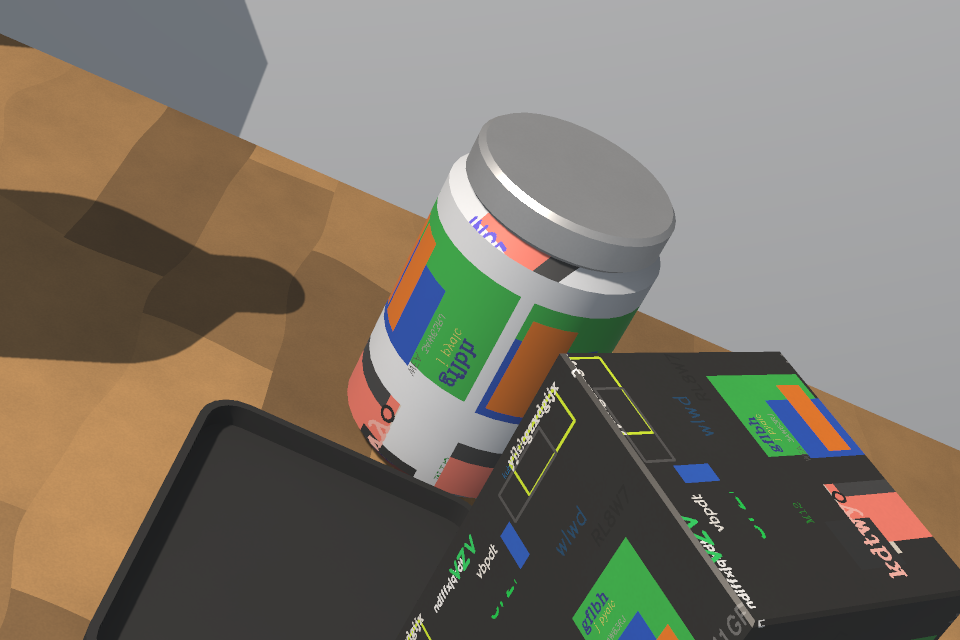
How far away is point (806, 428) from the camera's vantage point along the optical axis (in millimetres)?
347

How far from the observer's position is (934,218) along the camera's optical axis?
78.8 cm

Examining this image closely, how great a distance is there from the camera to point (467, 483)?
577mm

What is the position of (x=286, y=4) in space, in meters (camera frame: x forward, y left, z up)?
(0.764, 0.093, 0.151)

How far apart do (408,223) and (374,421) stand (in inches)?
6.58

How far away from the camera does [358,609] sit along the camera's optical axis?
1.700 feet

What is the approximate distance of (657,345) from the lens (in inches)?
28.82

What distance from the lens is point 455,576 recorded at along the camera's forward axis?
361mm

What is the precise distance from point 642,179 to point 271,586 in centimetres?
19.1

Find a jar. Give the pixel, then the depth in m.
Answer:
(506, 293), 0.531 m

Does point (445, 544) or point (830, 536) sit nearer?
point (830, 536)

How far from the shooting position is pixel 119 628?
0.47 metres

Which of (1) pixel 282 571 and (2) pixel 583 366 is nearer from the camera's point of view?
(2) pixel 583 366

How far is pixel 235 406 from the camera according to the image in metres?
0.56

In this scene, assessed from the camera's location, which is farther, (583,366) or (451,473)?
(451,473)

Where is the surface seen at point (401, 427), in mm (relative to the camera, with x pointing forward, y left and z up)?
(571, 28, -38)

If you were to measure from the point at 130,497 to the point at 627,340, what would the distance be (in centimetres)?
27.8

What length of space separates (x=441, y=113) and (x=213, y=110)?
0.12 metres
